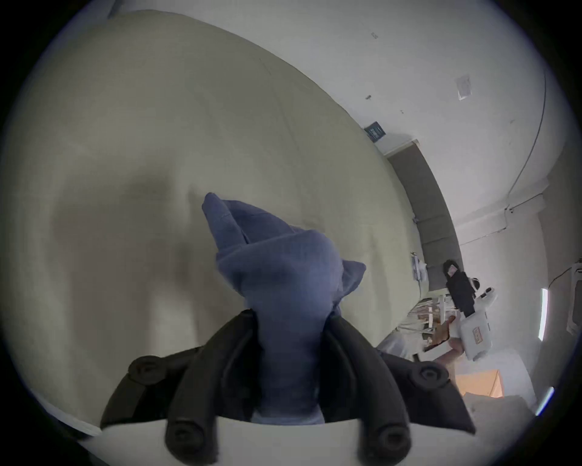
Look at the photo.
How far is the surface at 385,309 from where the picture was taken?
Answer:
Approximately 39.6 cm.
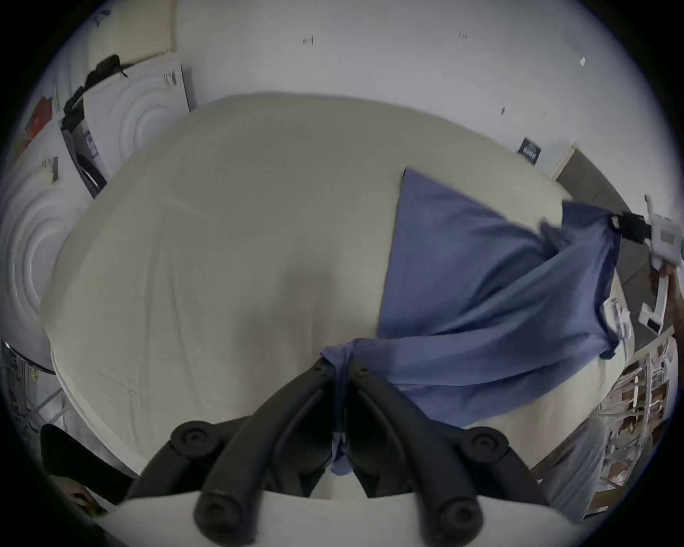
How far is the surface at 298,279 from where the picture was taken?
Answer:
Approximately 18.4 cm.
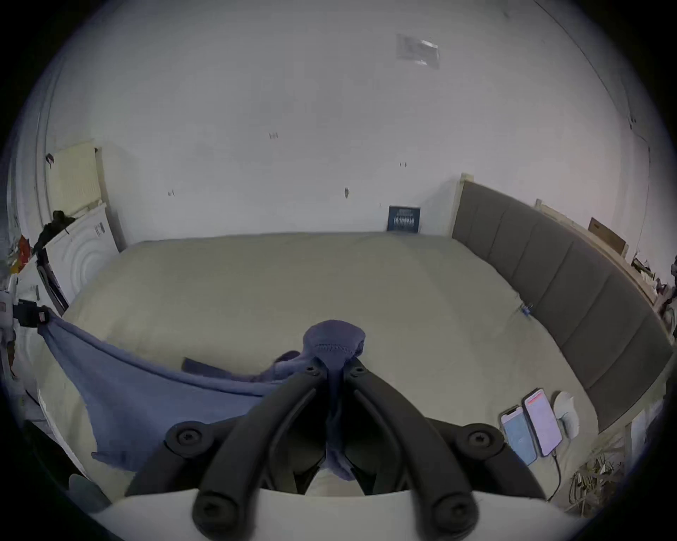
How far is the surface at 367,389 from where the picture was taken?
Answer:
Approximately 7.4 cm.
